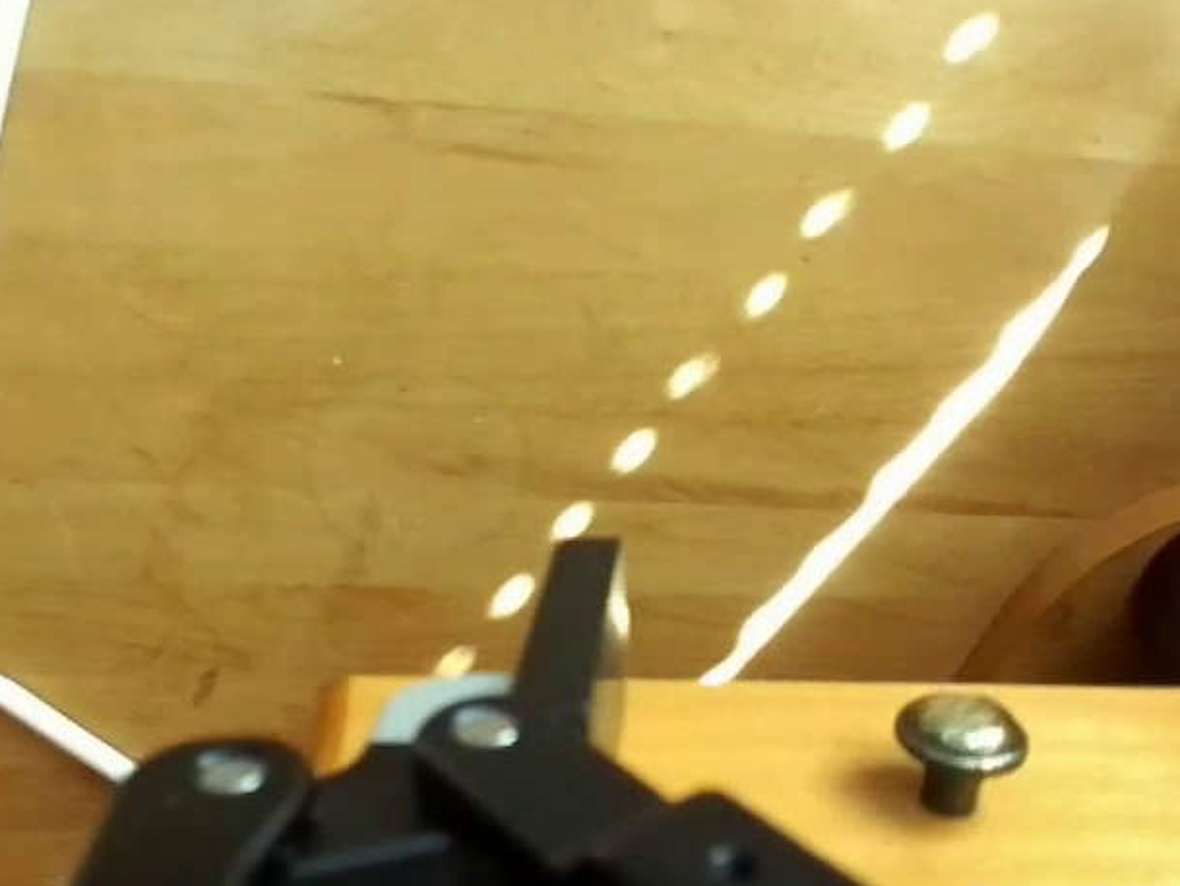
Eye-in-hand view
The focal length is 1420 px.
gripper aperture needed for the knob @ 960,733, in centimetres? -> 1.7 cm
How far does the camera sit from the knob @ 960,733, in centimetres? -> The knob @ 960,733 sits about 22.9 cm away.
